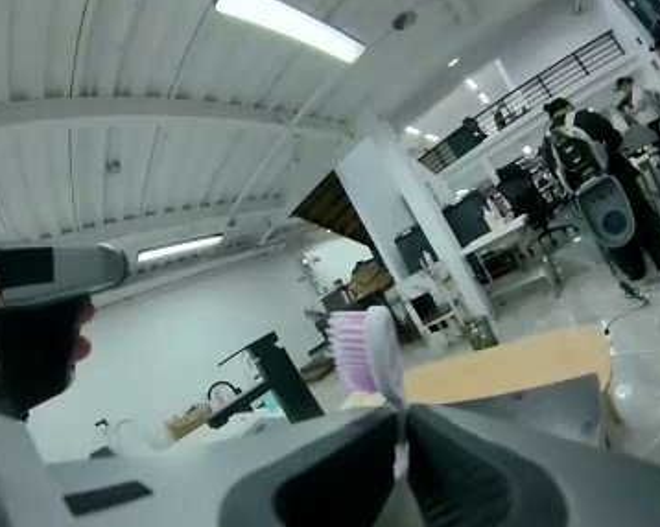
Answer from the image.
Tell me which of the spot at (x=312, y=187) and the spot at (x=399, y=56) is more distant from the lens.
The spot at (x=312, y=187).
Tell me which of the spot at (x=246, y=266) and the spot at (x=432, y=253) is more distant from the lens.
The spot at (x=246, y=266).
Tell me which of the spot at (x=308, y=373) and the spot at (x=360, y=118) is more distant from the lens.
The spot at (x=308, y=373).
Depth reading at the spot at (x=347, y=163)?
Approximately 4.00 m.
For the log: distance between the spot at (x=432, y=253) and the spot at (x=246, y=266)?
Approximately 3.47 m.
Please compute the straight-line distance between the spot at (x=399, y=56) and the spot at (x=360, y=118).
Approximately 0.87 m.
